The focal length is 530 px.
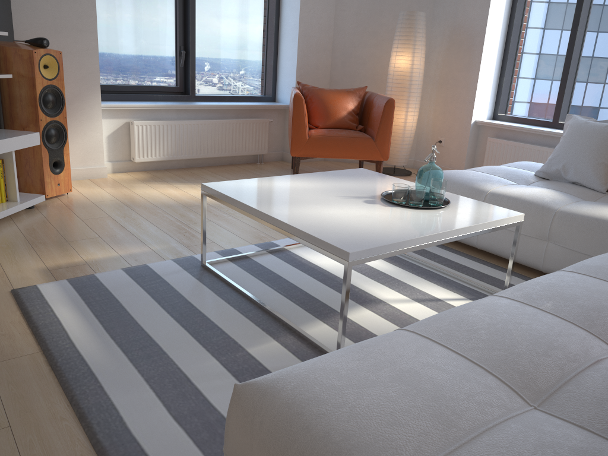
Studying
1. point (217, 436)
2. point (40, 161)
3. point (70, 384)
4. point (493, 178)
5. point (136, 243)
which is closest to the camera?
point (217, 436)

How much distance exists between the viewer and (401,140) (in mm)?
5208

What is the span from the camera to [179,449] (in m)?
1.45

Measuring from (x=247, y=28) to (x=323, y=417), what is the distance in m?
5.05

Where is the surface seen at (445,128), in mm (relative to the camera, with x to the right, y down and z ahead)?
(1444, -1014, 5369)

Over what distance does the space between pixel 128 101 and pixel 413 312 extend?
3446 mm

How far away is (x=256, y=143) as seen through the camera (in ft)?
17.5

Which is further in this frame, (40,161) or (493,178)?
(40,161)

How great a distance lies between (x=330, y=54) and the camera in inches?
218

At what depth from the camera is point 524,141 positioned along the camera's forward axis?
4.87 m

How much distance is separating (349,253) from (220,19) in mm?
4131

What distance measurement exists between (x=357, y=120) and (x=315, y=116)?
395mm

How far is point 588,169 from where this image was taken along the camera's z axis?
312 centimetres

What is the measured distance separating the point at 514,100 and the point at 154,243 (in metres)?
3.92

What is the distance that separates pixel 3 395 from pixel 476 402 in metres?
1.43

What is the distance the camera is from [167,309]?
224 centimetres

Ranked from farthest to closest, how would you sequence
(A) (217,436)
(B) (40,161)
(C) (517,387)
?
(B) (40,161) → (A) (217,436) → (C) (517,387)

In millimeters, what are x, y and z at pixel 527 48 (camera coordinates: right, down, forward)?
(2145, -1724, 5053)

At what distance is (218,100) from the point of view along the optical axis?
17.3ft

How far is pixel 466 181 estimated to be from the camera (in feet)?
10.4

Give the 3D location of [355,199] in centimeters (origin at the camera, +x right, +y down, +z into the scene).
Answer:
(24, -13, 247)

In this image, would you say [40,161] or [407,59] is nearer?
[40,161]

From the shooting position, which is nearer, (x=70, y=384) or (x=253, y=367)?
(x=70, y=384)
